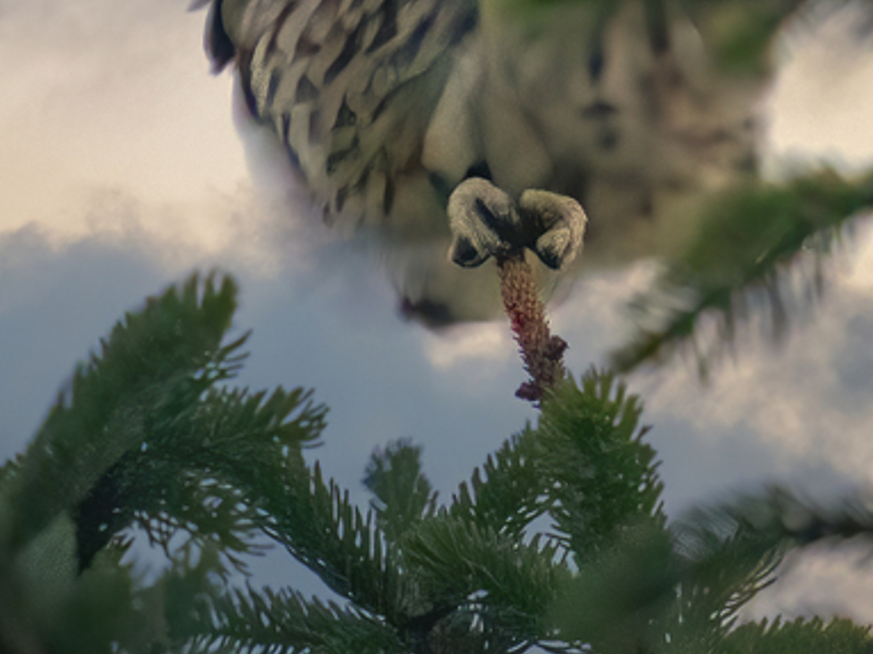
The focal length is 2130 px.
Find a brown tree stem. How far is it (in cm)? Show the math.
Pixel: (529, 327)
Edge pixels: (509, 251), (543, 402)
Apparent span = sqrt((543 - 509)^2 + (402 - 251)^2) = 155 px
Real span: about 3.7 cm
Depth = focal length * real span / apparent span = 2130 * 3.7 / 155 = 50.8 cm
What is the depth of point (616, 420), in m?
0.38
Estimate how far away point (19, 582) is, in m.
0.31
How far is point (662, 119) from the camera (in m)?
0.61
